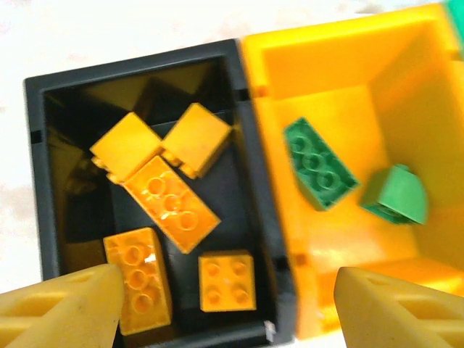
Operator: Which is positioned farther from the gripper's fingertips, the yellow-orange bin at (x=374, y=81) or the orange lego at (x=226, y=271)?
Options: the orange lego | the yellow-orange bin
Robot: the yellow-orange bin
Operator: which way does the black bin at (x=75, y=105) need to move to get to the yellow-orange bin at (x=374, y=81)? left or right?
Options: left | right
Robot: right
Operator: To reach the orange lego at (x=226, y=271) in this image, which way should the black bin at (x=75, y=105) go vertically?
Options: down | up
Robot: down
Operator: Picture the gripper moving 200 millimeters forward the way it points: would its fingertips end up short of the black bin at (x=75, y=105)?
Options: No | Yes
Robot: No
